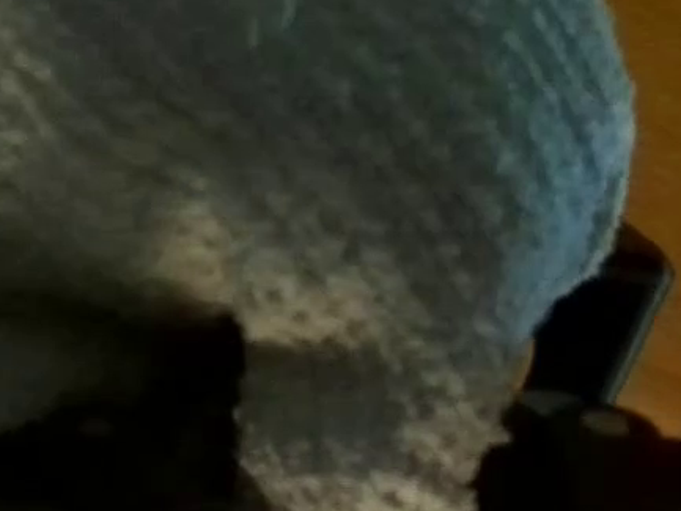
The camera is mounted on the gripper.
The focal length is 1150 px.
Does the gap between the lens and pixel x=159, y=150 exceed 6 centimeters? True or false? True.
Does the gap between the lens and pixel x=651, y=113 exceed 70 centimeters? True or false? False.
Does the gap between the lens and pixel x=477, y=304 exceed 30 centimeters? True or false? False.
